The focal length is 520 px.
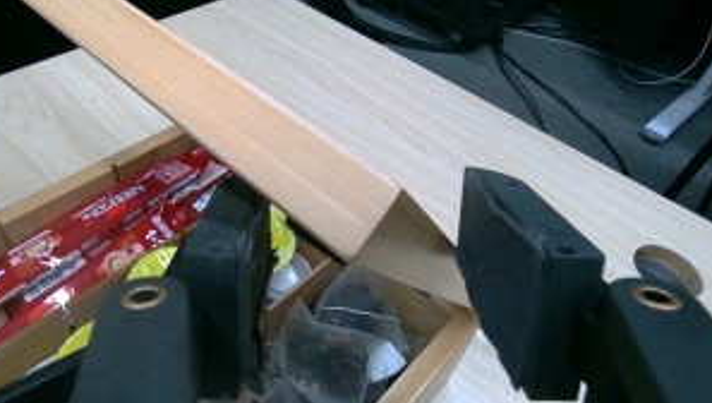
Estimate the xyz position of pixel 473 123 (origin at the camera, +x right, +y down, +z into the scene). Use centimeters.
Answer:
(11.4, -7.7, 51.8)

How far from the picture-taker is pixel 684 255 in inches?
17.19

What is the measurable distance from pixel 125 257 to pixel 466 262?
0.225 m

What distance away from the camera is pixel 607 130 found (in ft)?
5.418

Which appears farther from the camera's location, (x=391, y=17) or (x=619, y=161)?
(x=391, y=17)

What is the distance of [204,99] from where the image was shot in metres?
0.084

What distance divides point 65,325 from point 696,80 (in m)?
2.170

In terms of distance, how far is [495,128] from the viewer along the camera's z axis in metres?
0.519

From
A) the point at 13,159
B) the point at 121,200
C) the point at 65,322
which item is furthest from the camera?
the point at 13,159

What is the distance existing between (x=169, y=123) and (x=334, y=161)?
41.5cm

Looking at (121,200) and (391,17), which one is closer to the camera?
(121,200)

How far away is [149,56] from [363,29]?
72.60 inches

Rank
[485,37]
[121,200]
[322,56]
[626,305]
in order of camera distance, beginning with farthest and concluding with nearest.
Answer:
[485,37], [322,56], [121,200], [626,305]

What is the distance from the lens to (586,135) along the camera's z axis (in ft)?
5.321

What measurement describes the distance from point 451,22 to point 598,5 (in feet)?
1.595

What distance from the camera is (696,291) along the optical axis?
1.353 feet

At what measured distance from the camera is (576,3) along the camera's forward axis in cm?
188.1

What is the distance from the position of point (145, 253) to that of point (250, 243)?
221 mm

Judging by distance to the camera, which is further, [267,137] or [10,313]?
[10,313]

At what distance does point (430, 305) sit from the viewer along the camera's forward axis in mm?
282

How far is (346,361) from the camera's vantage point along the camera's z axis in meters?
0.256

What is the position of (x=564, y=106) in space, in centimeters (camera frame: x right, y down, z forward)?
(67.1, -30.9, 171.6)

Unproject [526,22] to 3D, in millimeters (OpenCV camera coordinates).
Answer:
(665, -703, 2053)
